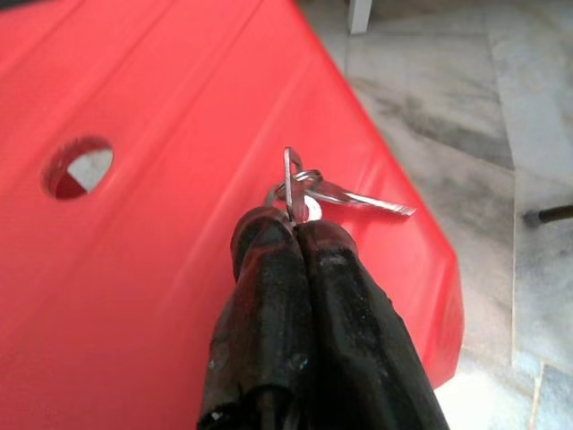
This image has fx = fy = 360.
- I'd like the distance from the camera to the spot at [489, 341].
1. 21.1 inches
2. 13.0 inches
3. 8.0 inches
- 1.
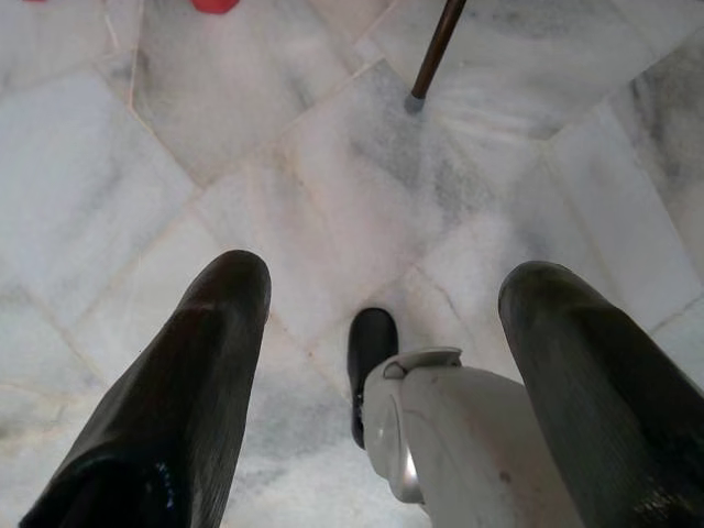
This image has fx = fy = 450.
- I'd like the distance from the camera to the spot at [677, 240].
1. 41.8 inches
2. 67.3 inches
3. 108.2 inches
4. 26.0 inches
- 4.
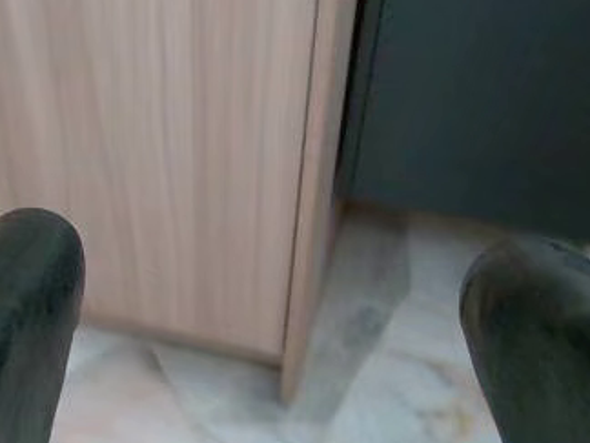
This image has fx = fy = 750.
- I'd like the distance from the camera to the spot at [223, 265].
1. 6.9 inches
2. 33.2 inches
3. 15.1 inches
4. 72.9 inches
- 2.
